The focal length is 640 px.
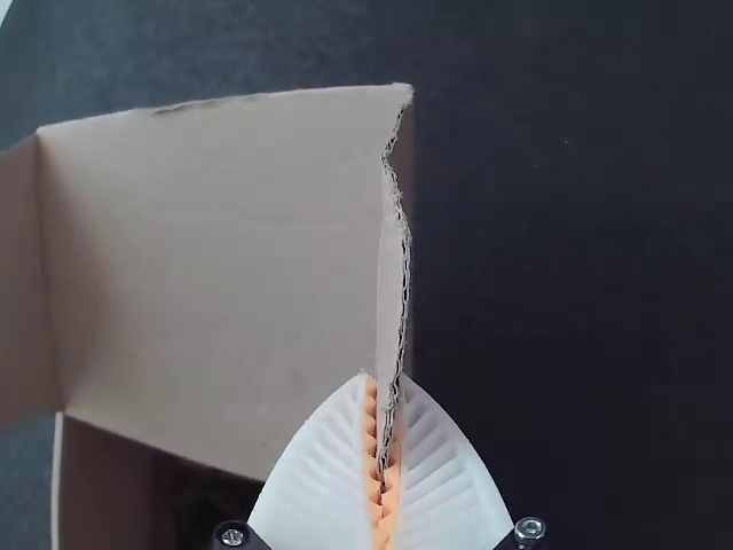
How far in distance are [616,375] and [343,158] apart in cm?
15.8

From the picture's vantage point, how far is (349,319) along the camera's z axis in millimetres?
179

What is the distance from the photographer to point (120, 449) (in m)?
0.283

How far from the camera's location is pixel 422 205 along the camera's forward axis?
0.303 m

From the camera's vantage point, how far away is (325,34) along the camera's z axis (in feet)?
1.139

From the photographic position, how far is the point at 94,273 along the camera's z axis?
0.715 ft

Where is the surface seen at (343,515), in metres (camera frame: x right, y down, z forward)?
(-0.006, 0.040, 0.106)

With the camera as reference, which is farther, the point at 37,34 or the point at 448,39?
the point at 37,34

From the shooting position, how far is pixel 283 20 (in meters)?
0.363

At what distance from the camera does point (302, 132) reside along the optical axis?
0.570ft

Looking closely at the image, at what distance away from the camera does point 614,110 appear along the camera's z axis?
27.6 cm

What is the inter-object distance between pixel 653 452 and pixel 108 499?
0.258 m

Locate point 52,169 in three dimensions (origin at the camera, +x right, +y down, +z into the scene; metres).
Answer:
(-0.130, -0.048, 0.218)

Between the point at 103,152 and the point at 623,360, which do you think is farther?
the point at 623,360

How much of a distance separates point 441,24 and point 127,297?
8.78 inches

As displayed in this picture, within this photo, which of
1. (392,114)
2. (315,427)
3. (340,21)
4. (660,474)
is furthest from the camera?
(340,21)

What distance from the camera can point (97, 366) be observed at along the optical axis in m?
0.226

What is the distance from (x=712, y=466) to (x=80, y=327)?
10.69 inches

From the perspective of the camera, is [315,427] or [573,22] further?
[573,22]

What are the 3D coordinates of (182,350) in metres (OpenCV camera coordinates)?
(-0.065, 0.021, 0.206)

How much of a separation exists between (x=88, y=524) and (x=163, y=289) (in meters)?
0.143

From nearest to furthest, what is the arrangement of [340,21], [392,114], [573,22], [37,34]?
[392,114], [573,22], [340,21], [37,34]

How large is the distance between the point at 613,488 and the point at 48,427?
35.4cm
